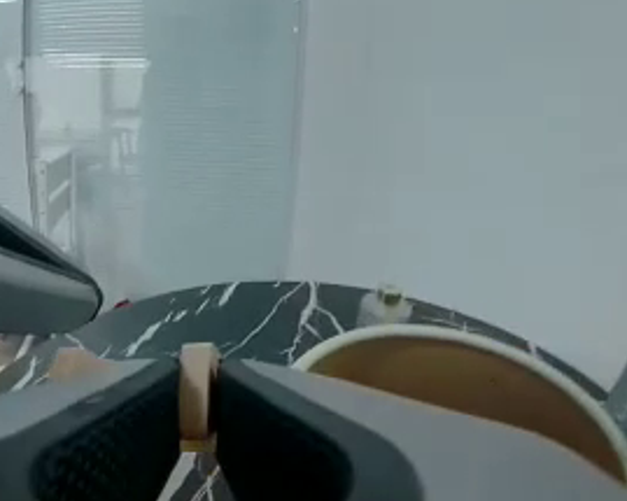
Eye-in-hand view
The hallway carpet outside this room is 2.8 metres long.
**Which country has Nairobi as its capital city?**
Nairobi is the capital city of Kenya.

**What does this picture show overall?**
A gripper holds a small wooden piece above a dark, white-veined round table, with a large light-rimmed container on the right and a glass panel and plain wall behind.

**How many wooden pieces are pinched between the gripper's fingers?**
There is one wooden piece pinched between the fingers.

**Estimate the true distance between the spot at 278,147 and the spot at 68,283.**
about 1302 mm

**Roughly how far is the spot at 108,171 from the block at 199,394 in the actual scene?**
about 1410 mm

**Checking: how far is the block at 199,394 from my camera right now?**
about 104 mm

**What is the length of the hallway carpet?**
The hallway carpet is 2.8 metres long.

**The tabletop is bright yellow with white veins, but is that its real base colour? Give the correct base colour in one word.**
Black

